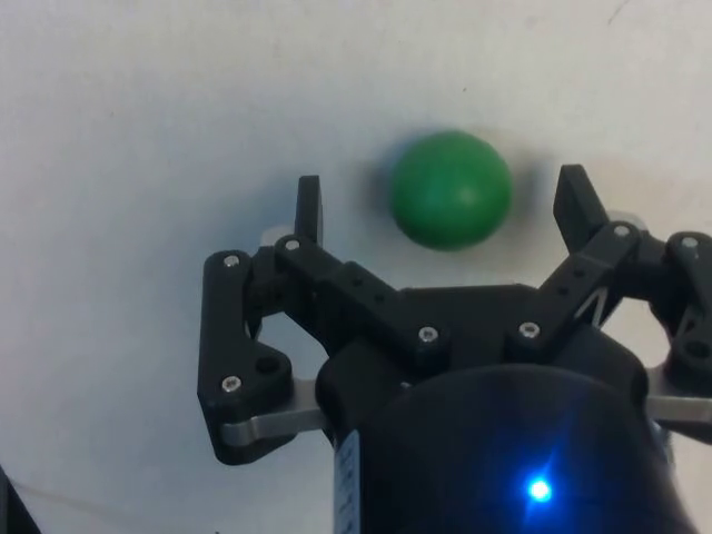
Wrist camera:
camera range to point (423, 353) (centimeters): 13.2
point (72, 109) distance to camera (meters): 0.256
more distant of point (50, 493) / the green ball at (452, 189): point (50, 493)
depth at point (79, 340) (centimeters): 33.7
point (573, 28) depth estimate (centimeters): 22.9
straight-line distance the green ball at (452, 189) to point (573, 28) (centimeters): 6.8
